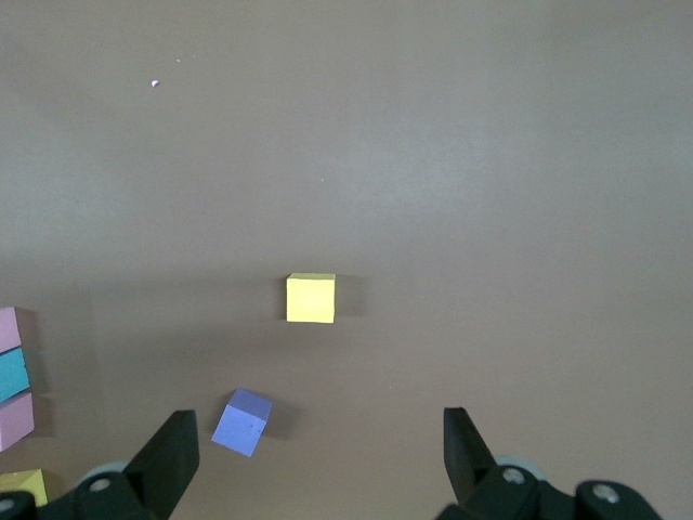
Which of the spot at <457, 476> and the spot at <22, 437> is at the greater distance from the camera?
Answer:
The spot at <22, 437>
The spot at <287, 369> is how far from the camera in mm?
Answer:
634 mm
What's the camera depth reading for the spot at <436, 377> in mm?
Answer:
637 mm
Estimate the distance between the camera and the spot at <475, 257>. Answer in mm.
Answer:
615 mm
I need the actual distance from the spot at <394, 334> to the spot at <475, 257>, not the on-screen one. Answer in mm.
Answer:
165 mm
Is the spot at <579, 428> less than 2000 mm out from the lens?
Answer:
Yes
depth from camera for the spot at <394, 334>
Answer in mm.
Answer:
629 mm
In three-dimensional space, how far apart are the spot at <22, 437> and the spot at <287, 369> in mm?
Answer:
402 mm
